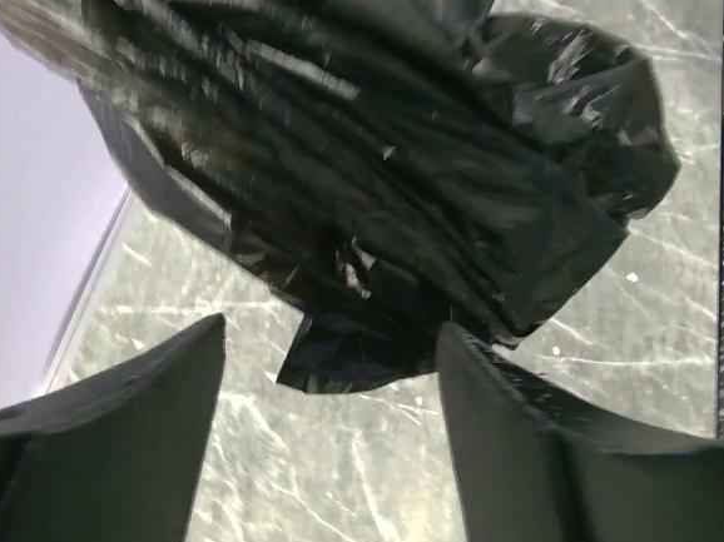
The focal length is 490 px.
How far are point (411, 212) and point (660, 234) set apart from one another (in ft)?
1.573

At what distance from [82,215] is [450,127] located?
2.248 feet

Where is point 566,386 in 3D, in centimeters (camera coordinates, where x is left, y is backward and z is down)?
(-19.4, -46.7, 10.9)

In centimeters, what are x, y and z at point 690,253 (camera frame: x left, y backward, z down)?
(-32.3, -48.5, -1.7)

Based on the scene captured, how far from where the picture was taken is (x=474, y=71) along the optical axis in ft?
0.359

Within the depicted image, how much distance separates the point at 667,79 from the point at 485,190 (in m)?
0.584

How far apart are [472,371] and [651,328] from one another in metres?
0.442

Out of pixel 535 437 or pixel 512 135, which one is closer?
pixel 535 437

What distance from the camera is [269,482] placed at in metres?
0.501

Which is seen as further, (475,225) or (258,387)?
(258,387)

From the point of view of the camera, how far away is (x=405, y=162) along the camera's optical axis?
0.369 ft

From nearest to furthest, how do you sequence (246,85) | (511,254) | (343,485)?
(246,85) < (511,254) < (343,485)

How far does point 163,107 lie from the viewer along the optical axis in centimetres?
10.3

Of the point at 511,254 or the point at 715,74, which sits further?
the point at 715,74

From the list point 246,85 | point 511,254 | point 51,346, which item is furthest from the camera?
point 51,346

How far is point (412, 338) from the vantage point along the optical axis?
0.139 m

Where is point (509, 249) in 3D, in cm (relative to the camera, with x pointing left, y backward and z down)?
(-3.7, -12.4, -0.5)

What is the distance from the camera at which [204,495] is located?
0.512m

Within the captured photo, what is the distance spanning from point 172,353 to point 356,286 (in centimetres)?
4.9

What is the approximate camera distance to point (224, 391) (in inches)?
21.76

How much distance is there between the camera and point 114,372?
3.86 inches

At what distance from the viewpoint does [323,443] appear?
502mm
